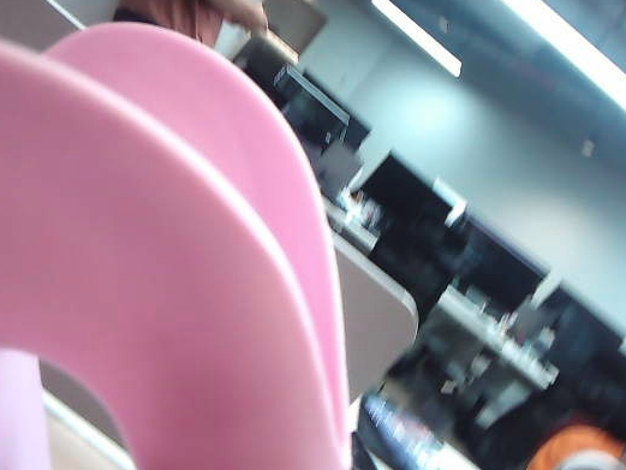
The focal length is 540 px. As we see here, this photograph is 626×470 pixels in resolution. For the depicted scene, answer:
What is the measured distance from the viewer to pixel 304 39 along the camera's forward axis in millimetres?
5538

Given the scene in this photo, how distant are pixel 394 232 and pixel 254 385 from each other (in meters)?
2.849

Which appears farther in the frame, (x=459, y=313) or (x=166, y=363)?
(x=459, y=313)

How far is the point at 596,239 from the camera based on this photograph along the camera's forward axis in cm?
463.0

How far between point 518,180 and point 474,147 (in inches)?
19.92

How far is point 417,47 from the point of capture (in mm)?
5324

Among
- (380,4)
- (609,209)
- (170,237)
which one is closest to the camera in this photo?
(170,237)

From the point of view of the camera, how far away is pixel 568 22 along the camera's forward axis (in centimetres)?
419.5

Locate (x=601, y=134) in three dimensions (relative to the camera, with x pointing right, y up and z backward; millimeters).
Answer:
(2498, 874, -4755)

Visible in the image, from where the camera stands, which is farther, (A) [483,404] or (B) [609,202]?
(B) [609,202]

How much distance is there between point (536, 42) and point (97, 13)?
386.7 centimetres

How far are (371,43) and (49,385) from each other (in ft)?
17.505

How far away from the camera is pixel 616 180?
15.315 feet

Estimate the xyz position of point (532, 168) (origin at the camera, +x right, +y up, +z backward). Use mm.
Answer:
(1956, 587, -4872)

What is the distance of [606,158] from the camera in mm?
4722

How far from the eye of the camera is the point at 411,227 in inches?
111.71

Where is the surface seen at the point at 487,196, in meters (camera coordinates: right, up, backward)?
(1.578, 0.348, -4.950)

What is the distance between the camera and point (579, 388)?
251.6 centimetres

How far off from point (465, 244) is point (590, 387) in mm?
862

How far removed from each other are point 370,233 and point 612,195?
2452mm

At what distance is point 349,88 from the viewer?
5457mm

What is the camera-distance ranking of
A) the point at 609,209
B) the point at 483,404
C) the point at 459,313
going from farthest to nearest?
1. the point at 609,209
2. the point at 459,313
3. the point at 483,404
